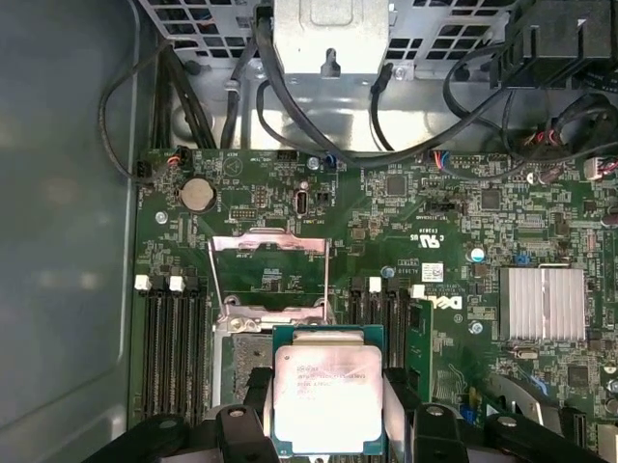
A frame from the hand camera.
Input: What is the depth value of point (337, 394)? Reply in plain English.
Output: From the lens, point (337, 394) is about 0.150 m away.
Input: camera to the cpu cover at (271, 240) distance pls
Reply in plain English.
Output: The distance from the camera to the cpu cover at (271, 240) is 0.236 m.
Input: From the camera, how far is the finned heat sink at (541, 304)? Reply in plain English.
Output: The distance between the camera and the finned heat sink at (541, 304) comes out to 0.220 m.
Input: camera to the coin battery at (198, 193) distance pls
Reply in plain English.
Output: The distance between the camera and the coin battery at (198, 193) comes out to 0.234 m.
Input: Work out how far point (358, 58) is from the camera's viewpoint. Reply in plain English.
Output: Looking through the camera, point (358, 58) is about 0.159 m away.
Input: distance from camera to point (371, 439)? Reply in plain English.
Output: Along the camera's viewing axis, point (371, 439) is 0.152 m out.
